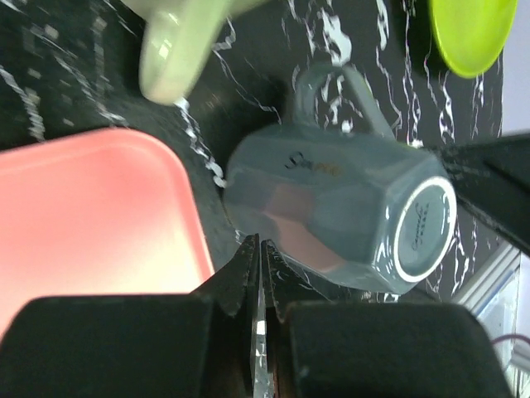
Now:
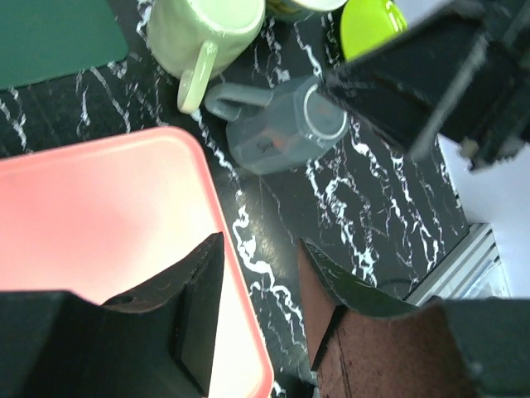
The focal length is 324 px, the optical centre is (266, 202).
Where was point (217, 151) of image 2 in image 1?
[211, 163]
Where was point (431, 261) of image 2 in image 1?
[458, 283]
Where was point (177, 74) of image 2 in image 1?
[141, 12]
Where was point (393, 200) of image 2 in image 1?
hidden
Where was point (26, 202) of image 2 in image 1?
out of view
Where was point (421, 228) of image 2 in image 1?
[458, 245]
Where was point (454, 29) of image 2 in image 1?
moved
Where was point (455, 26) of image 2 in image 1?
moved
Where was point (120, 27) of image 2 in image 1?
out of view
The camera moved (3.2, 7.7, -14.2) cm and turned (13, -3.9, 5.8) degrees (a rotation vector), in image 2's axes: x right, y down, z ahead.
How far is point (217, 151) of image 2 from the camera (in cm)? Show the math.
In image 1: (211, 163)
Lens distortion: small
Corrected for the turn = (211, 163) rotated by (-13, 3.9, -5.8) degrees = (234, 241)
Disparity in y = 241 - 151 = 90 px
Pixels from centre = 241 - 202 = 39 px
Depth = (focal length * move down - pixels from centre * move ahead) / disparity = (324 * 7.7 - 39 * (-14.2)) / 90 = (2494.8 - (-553.8)) / 90 = 3048.6 / 90 = 33.9 cm
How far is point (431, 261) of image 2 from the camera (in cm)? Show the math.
In image 1: (458, 283)
Lens distortion: small
Corrected for the turn = (458, 283) rotated by (-13, 3.9, -5.8) degrees = (519, 349)
Disparity in x = 519 - 431 = 88 px
Pixels from centre = 519 - 266 = 253 px
Depth = (focal length * move right - pixels from centre * move ahead) / disparity = (324 * 3.2 - 253 * (-14.2)) / 88 = (1036.8 - (-3592.6)) / 88 = 4629.4 / 88 = 52.6 cm
